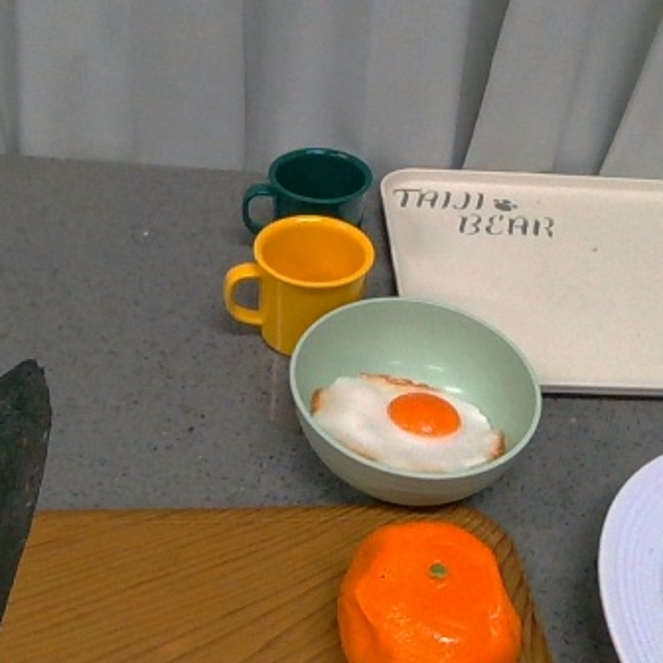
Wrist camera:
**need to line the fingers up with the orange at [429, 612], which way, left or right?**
From what I can see, right.

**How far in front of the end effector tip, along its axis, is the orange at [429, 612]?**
Around 4.4 inches forward.

